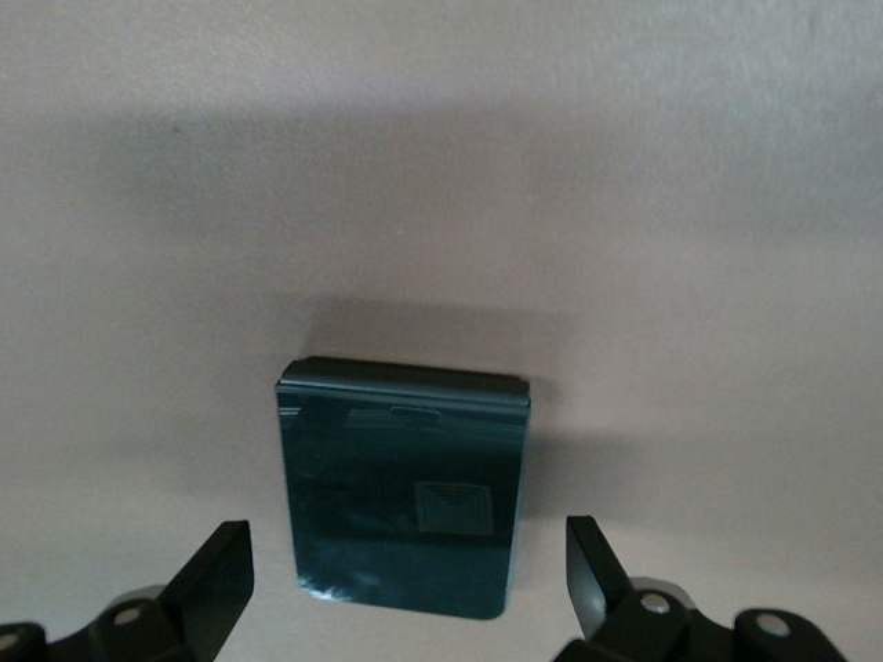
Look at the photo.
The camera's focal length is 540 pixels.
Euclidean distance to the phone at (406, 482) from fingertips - 0.021 m
